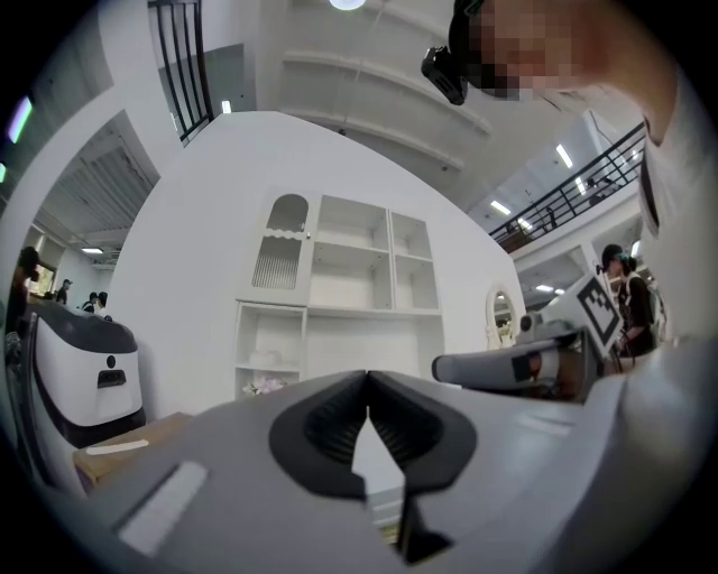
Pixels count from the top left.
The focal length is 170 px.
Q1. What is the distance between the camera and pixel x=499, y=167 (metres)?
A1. Approximately 3.718 metres.

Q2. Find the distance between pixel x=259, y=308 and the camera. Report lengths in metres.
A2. Approximately 0.660 metres.

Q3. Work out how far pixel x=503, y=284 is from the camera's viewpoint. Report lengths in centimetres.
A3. Approximately 146.3 centimetres.

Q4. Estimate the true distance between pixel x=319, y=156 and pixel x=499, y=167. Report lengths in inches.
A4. Approximately 229.0 inches.

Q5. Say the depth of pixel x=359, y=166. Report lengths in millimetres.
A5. Approximately 1429 millimetres.

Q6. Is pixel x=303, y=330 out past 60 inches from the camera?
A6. Nope.

